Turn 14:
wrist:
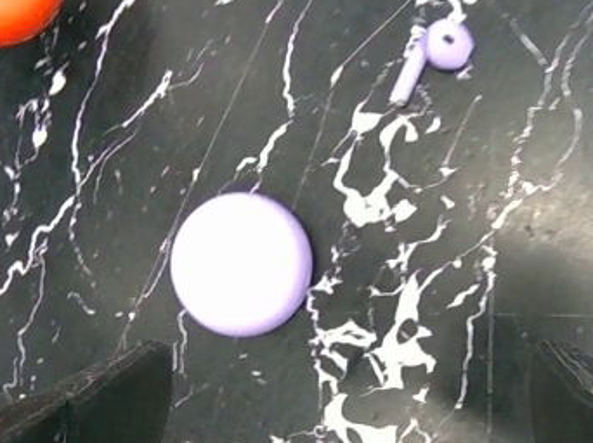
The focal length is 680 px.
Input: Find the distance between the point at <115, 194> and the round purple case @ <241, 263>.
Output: 7.0 cm
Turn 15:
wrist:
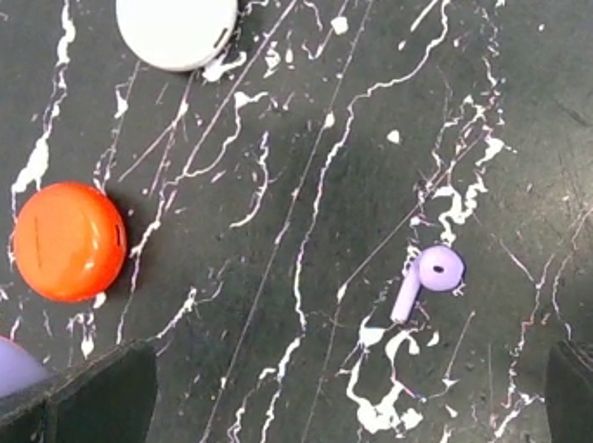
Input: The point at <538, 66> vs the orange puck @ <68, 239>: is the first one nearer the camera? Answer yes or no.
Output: yes
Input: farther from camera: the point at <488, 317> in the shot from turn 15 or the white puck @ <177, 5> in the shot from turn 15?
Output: the white puck @ <177, 5> in the shot from turn 15
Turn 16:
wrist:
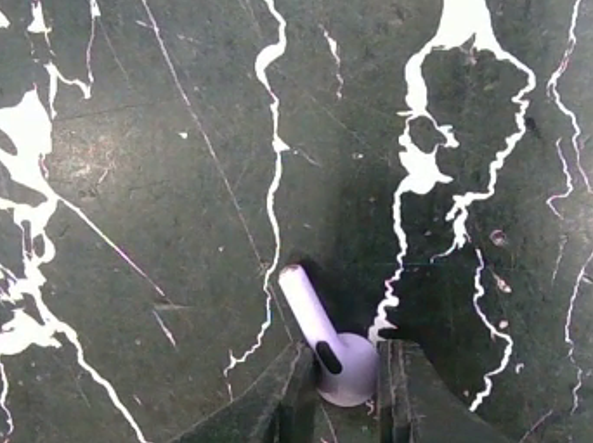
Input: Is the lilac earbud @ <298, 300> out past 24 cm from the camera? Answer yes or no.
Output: no
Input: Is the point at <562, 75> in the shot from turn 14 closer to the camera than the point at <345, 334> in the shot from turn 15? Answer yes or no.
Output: yes
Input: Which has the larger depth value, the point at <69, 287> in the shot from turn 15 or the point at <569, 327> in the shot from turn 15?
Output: the point at <69, 287> in the shot from turn 15
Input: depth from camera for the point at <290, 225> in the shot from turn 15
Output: 26.8 cm
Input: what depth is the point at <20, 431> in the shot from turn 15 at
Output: 9.5 cm
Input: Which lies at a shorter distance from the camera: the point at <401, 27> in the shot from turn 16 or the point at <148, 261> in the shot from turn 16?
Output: the point at <401, 27> in the shot from turn 16
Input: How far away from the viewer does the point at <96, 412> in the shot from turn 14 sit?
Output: 11.0 cm
